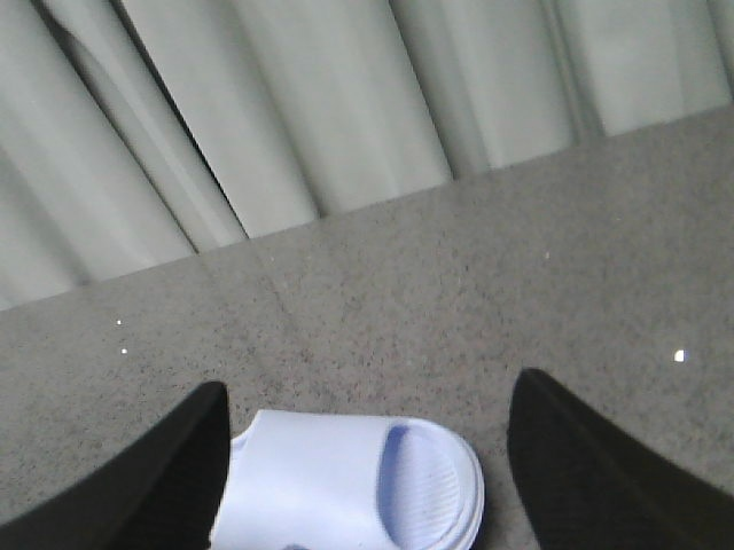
> From the camera, how far is the surface at (672,455)?
28.4 centimeters
> From the camera, how far is the surface at (579,86)?
59.3 centimeters
> From the camera, how far is the surface at (459,485)?
28.2 centimeters
